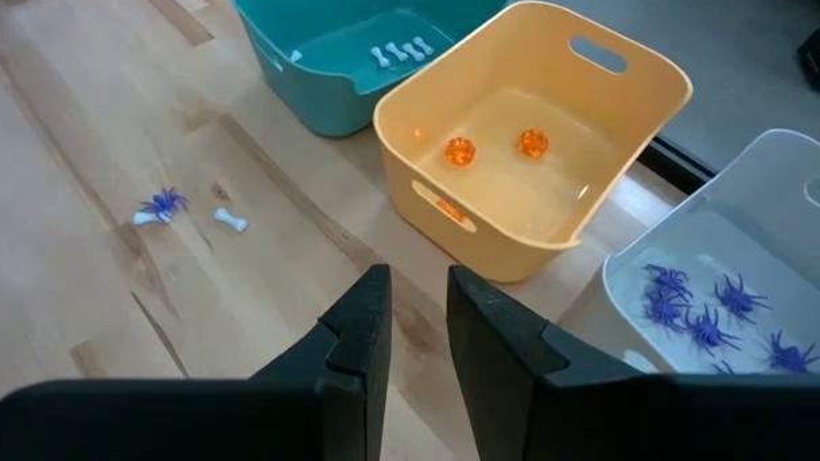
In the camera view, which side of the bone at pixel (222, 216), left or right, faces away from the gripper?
left

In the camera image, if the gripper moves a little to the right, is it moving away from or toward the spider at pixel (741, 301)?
toward

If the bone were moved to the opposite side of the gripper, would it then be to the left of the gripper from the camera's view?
no

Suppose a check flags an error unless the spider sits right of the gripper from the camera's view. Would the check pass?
yes

